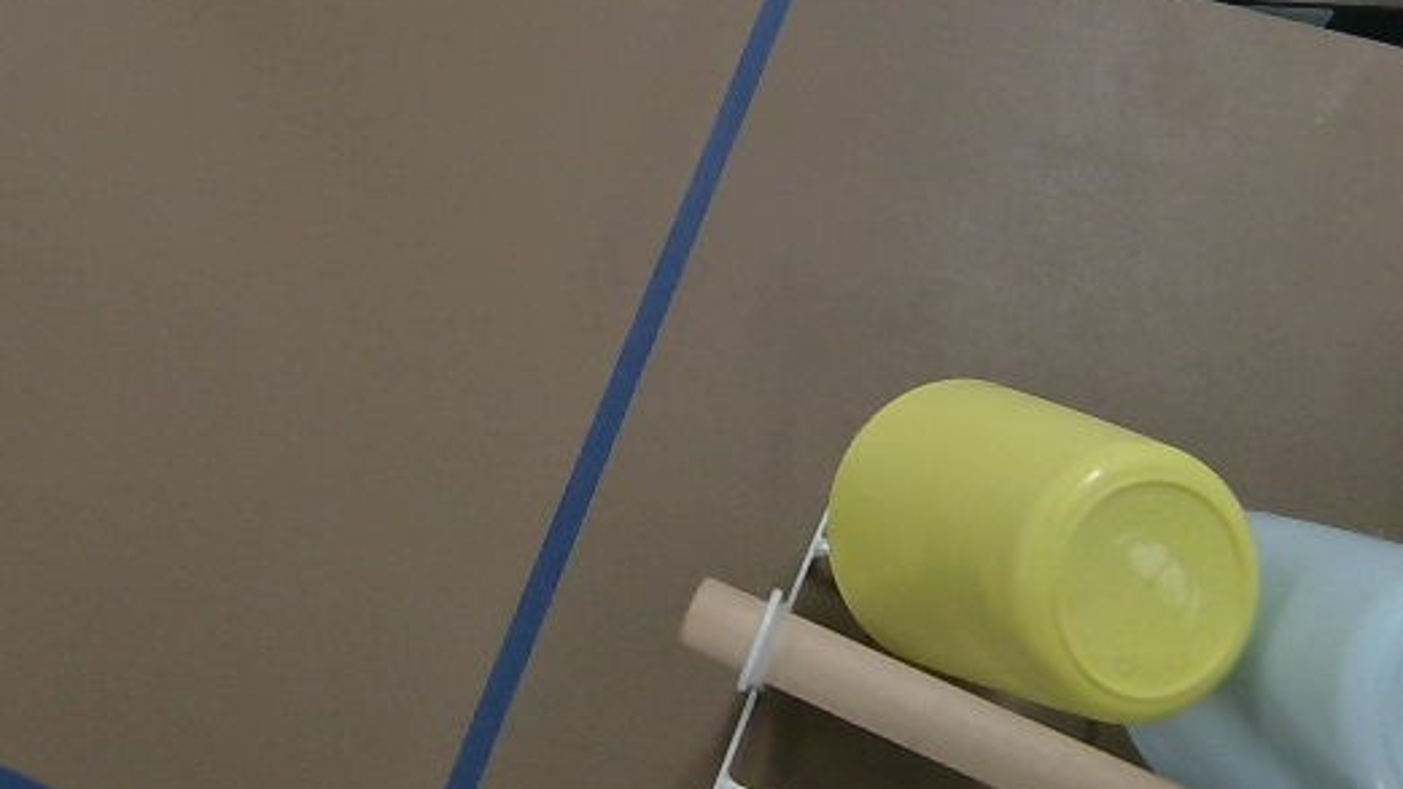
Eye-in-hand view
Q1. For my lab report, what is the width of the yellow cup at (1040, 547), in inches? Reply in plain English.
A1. To fit around the yellow cup at (1040, 547), the fingers should spread 2.4 in.

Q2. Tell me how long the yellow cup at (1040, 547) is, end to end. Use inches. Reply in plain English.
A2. The estimated length of the yellow cup at (1040, 547) is 4.0 in.

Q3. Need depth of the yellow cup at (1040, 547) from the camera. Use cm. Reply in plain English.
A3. The yellow cup at (1040, 547) is at a depth of 24.4 cm.

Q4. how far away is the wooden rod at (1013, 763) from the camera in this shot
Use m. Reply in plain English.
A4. The camera is separated from the wooden rod at (1013, 763) by 0.222 m.

